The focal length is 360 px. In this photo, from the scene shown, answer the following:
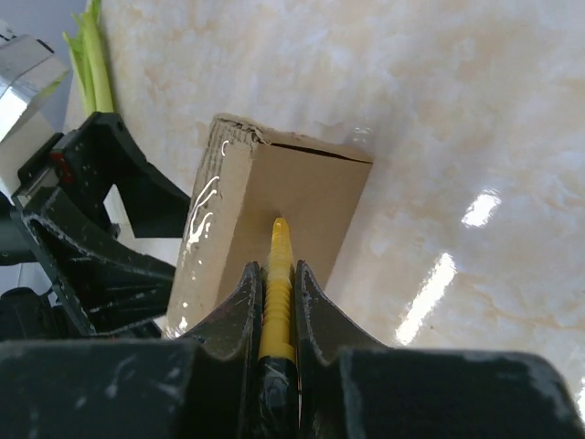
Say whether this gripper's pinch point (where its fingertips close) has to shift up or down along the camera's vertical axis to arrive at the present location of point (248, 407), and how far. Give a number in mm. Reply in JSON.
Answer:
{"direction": "down", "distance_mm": 19}

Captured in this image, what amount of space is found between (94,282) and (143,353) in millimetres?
202

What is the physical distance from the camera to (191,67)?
386mm

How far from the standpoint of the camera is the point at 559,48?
201 millimetres

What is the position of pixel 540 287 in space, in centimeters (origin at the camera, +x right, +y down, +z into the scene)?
(14.9, 3.9, 21.2)

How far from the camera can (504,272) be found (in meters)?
0.22

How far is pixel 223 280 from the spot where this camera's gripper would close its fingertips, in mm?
50

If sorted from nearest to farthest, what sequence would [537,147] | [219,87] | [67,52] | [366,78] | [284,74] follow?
[537,147] → [366,78] → [284,74] → [219,87] → [67,52]

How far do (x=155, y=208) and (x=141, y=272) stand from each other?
3.20 inches

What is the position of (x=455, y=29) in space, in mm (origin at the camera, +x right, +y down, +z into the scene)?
(107, -126, 232)

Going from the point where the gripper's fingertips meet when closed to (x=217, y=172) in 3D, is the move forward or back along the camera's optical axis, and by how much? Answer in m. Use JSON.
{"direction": "forward", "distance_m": 0.036}

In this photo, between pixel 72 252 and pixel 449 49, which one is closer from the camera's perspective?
pixel 72 252

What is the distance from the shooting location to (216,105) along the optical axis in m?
0.37

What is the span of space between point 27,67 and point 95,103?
349mm

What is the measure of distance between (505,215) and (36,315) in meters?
0.49

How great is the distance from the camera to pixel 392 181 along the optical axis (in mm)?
263

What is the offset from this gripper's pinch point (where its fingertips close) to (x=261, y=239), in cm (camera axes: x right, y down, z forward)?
(-1.3, -1.1, 4.7)

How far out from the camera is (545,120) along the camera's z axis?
0.678 ft

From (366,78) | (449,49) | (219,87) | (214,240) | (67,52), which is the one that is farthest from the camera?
(67,52)

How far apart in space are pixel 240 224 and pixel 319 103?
16.0cm

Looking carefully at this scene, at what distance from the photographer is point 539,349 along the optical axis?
0.21 meters

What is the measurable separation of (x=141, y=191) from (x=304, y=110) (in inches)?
5.81

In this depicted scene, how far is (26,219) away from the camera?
0.547 ft

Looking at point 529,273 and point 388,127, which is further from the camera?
point 388,127

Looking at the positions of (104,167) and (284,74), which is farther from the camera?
(284,74)

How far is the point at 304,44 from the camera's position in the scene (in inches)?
11.83

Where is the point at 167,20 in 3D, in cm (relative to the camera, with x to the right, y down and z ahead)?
(-14.3, -23.1, 40.6)
